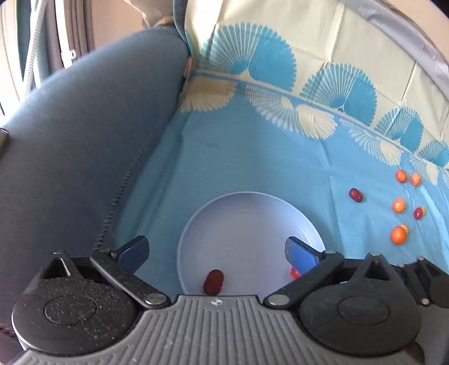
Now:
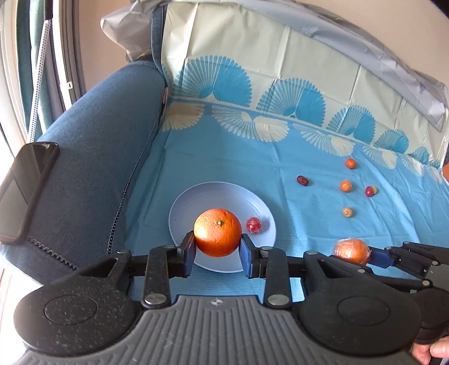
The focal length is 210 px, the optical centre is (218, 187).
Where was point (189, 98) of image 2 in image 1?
[218, 73]
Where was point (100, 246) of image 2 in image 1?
hidden
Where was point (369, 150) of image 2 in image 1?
[415, 161]
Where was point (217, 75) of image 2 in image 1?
[255, 48]
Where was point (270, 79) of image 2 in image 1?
[319, 62]
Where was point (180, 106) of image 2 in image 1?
[206, 82]
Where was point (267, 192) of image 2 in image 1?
[316, 210]
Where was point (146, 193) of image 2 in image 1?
[148, 200]
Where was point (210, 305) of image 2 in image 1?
on the gripper
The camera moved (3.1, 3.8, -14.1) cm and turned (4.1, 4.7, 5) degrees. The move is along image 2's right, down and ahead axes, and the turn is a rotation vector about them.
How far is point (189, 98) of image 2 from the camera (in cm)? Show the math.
Same point in image 1: (218, 73)
Lens distortion: too large to triangulate
Estimated depth: about 65.0 cm
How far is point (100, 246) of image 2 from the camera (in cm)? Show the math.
Same point in image 1: hidden, so can't triangulate
Estimated depth: about 25.7 cm
